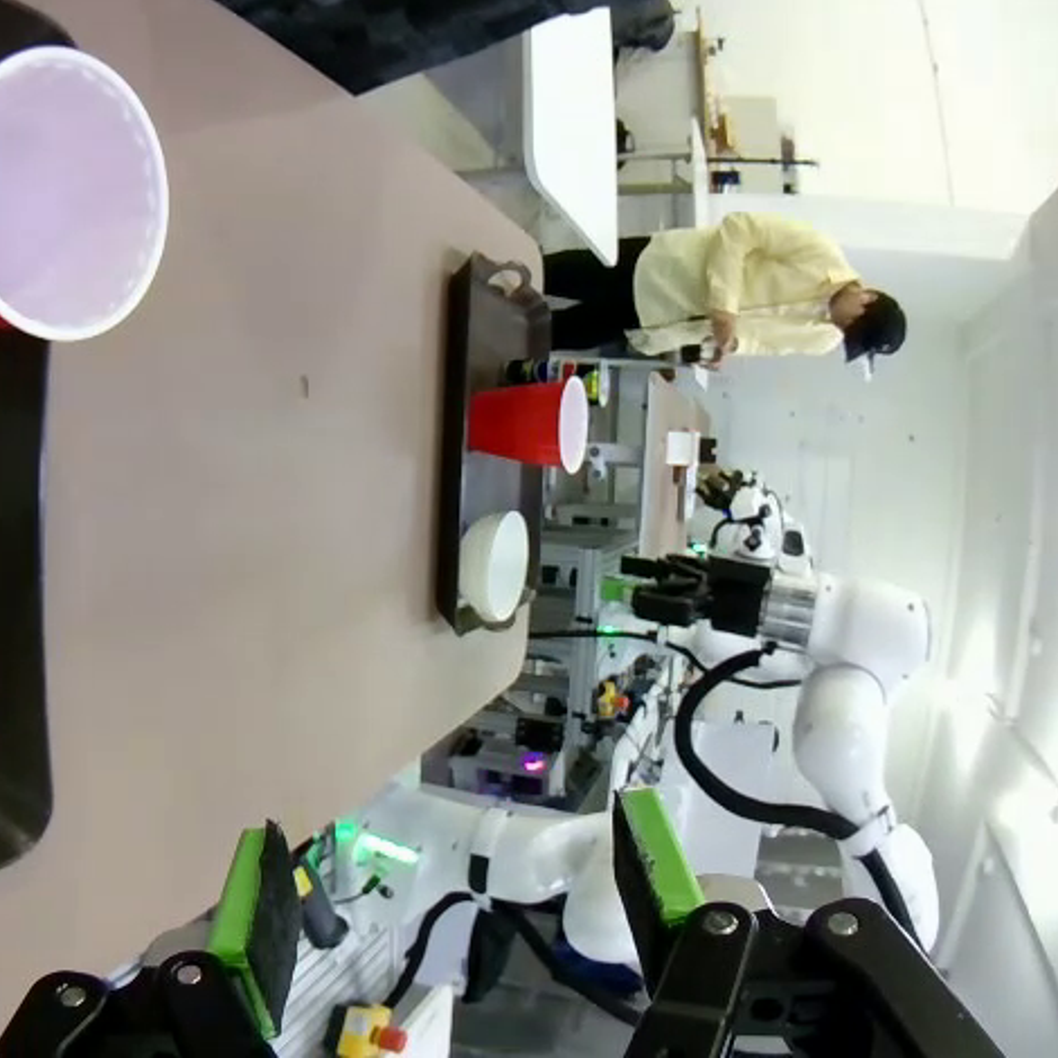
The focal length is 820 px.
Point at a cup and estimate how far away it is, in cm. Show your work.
Location: (534, 426)
Endpoints: (469, 424), (588, 424)
Size in the image = 588 - 469 = 119 px
Real size ≈ 12.7 cm
Distance = focal length × real size / size in the image = 820 × 12.7 / 119 = 87.5 cm
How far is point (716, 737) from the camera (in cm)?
240.6
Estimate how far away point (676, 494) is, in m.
2.763
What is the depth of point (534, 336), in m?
1.012
